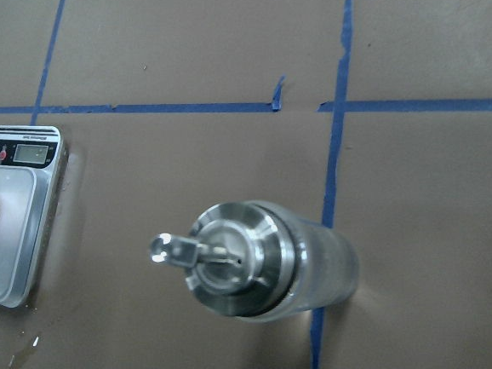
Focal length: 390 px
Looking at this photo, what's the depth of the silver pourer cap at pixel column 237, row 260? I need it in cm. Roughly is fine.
Its depth is about 17 cm.
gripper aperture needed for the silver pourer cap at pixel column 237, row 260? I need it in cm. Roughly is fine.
Somewhere near 5 cm.
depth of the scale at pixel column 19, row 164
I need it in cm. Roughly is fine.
The camera is 47 cm from the scale at pixel column 19, row 164.
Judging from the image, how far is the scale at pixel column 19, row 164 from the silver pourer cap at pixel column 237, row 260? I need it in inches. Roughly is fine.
I get 16 in.
